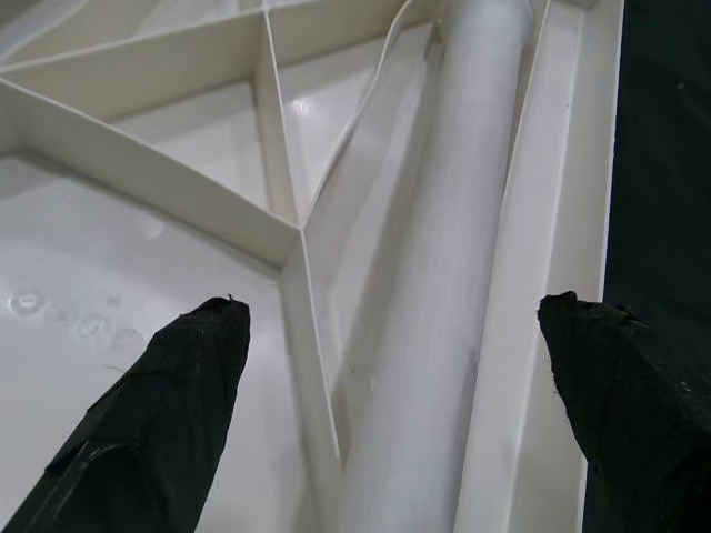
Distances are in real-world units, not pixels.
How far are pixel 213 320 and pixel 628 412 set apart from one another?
7.4 centimetres

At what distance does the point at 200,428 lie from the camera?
0.075 meters

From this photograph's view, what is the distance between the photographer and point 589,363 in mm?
83

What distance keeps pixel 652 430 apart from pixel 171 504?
0.238 feet

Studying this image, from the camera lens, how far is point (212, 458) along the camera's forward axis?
3.21 inches

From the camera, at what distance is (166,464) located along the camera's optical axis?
0.213 feet

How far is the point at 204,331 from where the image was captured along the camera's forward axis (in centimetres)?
8.0

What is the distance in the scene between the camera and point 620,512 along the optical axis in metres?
0.075

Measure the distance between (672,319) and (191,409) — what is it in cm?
25.4

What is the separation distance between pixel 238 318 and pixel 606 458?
0.074m

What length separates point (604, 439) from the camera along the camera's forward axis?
77 mm

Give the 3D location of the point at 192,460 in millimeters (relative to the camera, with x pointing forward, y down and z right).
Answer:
(73, 32, -27)

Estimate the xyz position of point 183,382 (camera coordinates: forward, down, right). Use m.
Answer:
(0.068, 0.018, -0.026)

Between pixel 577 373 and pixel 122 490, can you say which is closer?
pixel 122 490

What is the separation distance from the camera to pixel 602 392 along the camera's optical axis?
79 millimetres

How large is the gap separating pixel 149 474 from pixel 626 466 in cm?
7.2

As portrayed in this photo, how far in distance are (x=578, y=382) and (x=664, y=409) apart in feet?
0.075

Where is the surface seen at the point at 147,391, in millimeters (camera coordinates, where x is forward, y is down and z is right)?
(66, 19, -31)

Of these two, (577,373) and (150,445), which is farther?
(577,373)

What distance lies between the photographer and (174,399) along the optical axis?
2.59 inches
